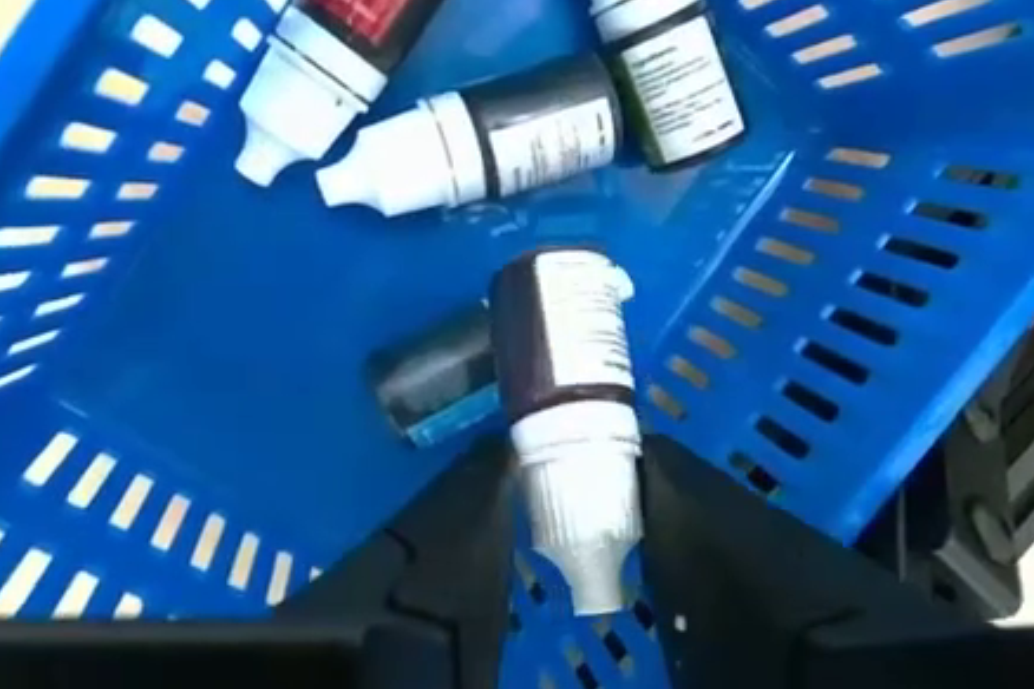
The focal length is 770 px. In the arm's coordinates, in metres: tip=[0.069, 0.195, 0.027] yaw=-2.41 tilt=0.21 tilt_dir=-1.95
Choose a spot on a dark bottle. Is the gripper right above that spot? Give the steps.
Dark bottle: at (433, 378)
Where the gripper would land: (577, 466)
Offset right in the image ~ -0.018 m
Offset up in the image ~ 0.005 m
Image right, in the arm's axes = (cos(yaw), sin(yaw)) = (cos(-2.41), sin(-2.41)) = (-0.744, -0.668)
Image up, in the arm's axes = (-sin(yaw), cos(yaw)) = (0.668, -0.744)
Move = offset right * image right + offset up * image up = -0.018 * (-0.744, -0.668) + 0.005 * (0.668, -0.744) = (0.017, 0.008) m
Goal = tip + move = (0.069, 0.195) + (0.017, 0.008) = (0.086, 0.203) m
Distance to move = sqrt(0.017**2 + 0.008**2) = 0.019 m
Lined up (within 0.02 m)? 0.019 < 0.02, so yes
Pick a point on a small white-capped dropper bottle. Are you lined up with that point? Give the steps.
Small white-capped dropper bottle: at (560, 355)
Where the gripper would land: (577, 466)
Offset right in the image ~ -0.004 m
Offset up in the image ~ 0.017 m
Image right, in the arm's axes = (cos(yaw), sin(yaw)) = (cos(-2.41), sin(-2.41)) = (-0.744, -0.668)
Image up, in the arm's axes = (-sin(yaw), cos(yaw)) = (0.668, -0.744)
Move = offset right * image right + offset up * image up = -0.004 * (-0.744, -0.668) + 0.017 * (0.668, -0.744) = (0.014, -0.010) m
Goal = tip + move = (0.069, 0.195) + (0.014, -0.010) = (0.083, 0.185) m
Distance to move = sqrt(0.014**2 + (-0.010)**2) = 0.017 m
Lined up (within 0.02 m)? 0.017 < 0.02, so yes
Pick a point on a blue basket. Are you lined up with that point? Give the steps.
Blue basket: at (881, 213)
Where the gripper would land: (577, 466)
Offset right in the image ~ 0.055 m
Offset up in the image ~ 0.033 m
Image right, in the arm's axes = (cos(yaw), sin(yaw)) = (cos(-2.41), sin(-2.41)) = (-0.744, -0.668)
Image up, in the arm's axes = (-sin(yaw), cos(yaw)) = (0.668, -0.744)
Move = offset right * image right + offset up * image up = 0.055 * (-0.744, -0.668) + 0.033 * (0.668, -0.744) = (-0.019, -0.061) m
Goal = tip + move = (0.069, 0.195) + (-0.019, -0.061) = (0.050, 0.134) m
Distance to move = sqrt((-0.019)**2 + (-0.061)**2) = 0.064 m
Lined up (within 0.02 m)? 0.064 >= 0.02, so no
